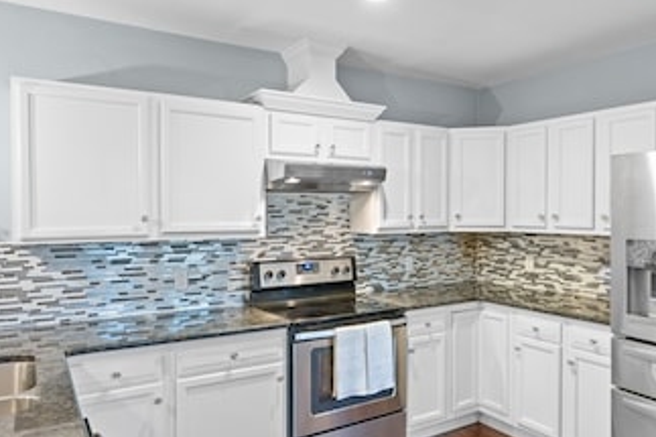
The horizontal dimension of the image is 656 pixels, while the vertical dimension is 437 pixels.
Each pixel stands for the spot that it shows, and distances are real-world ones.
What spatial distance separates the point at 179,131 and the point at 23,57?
2.77 ft

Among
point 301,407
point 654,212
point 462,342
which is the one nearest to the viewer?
point 654,212

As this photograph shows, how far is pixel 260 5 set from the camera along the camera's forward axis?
2.75 meters

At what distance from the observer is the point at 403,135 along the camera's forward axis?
12.1 feet

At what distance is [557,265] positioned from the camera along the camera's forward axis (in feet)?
12.3

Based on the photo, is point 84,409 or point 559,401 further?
point 559,401

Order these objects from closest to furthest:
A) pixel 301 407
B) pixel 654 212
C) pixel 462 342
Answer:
pixel 654 212, pixel 301 407, pixel 462 342

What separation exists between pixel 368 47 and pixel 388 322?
1.74 meters

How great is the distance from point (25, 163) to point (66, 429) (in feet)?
4.85

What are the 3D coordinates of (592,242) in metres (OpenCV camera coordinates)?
(1.79, 0.16, 3.49)

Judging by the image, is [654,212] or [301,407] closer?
[654,212]

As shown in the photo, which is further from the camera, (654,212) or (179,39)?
(179,39)

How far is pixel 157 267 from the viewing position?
3108mm

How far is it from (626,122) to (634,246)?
0.85 m

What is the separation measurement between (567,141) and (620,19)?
2.54ft

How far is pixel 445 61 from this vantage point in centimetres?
373

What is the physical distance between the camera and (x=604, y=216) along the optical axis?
3.09m

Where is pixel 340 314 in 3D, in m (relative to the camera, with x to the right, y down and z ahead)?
(0.08, 0.55, 3.06)

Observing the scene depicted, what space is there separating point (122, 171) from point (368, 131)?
154cm

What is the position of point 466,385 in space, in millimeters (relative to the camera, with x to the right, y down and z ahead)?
(970, 1155, 3637)

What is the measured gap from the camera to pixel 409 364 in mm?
3363

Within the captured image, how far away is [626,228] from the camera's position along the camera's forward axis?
99.7 inches

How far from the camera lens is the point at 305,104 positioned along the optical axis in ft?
10.7
